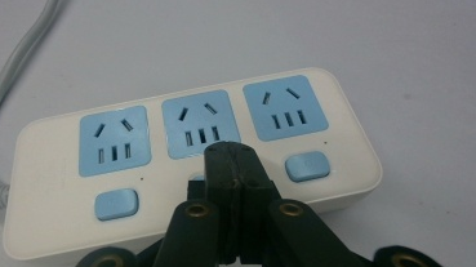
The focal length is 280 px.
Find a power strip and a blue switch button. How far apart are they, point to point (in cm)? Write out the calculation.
Power strip: at (109, 159), depth ≈ 13.0 cm
Blue switch button: at (307, 165), depth ≈ 12.0 cm
Difference across the image ≈ 8.8 cm
Depth difference = 13.0 - 12.0 = 1.0 cm
Straight-line distance = √(difference across the image² + depth difference²) = √(8.8² + 1.0²) = 8.9 cm
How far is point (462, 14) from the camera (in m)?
0.198
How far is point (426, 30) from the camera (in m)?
0.194
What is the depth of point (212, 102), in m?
0.140
